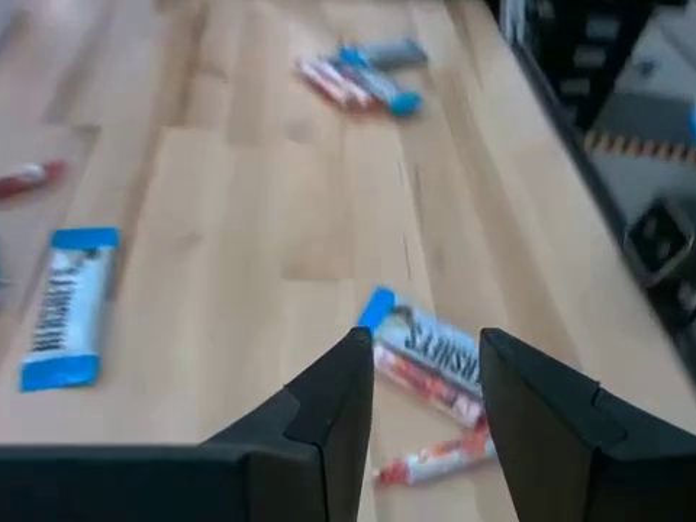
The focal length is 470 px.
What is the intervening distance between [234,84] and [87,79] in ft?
0.370

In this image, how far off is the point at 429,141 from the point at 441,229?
0.096 meters

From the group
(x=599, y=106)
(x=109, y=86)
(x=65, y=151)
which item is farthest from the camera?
(x=599, y=106)

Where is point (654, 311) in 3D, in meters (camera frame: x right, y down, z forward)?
(0.194, 0.032, 0.281)

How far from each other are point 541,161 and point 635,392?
0.195 meters

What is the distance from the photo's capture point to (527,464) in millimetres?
77

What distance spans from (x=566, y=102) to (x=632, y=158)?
1293mm

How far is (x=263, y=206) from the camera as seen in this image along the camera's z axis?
31.6 centimetres

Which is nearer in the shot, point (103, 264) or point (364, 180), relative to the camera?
point (103, 264)

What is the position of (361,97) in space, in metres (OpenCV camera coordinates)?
(0.012, -0.134, 0.386)

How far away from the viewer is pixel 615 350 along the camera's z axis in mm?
263

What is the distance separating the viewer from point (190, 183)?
1.066 feet

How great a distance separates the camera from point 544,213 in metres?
0.330

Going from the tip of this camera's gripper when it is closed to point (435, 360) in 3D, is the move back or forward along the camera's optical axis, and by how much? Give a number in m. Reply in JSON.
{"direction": "forward", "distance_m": 0.132}

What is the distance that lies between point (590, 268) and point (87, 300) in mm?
300

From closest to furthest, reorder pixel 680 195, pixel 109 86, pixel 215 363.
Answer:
pixel 215 363
pixel 680 195
pixel 109 86

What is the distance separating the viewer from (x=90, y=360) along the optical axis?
235 millimetres

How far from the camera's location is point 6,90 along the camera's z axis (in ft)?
1.222

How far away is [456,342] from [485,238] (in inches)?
3.69

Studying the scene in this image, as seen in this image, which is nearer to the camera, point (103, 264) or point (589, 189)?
point (103, 264)

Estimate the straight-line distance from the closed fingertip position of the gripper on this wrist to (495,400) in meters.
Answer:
0.021

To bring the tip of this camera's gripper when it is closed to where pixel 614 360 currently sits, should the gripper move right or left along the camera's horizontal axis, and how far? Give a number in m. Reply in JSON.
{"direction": "right", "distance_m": 0.135}

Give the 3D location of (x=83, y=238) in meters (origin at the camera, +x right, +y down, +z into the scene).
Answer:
(-0.151, -0.013, 0.280)

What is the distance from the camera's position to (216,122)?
1.204ft

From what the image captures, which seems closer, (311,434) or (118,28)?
(311,434)

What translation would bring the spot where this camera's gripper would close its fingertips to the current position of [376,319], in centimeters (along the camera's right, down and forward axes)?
(-0.3, 1.2, 14.7)

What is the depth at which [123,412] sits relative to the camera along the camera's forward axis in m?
0.227
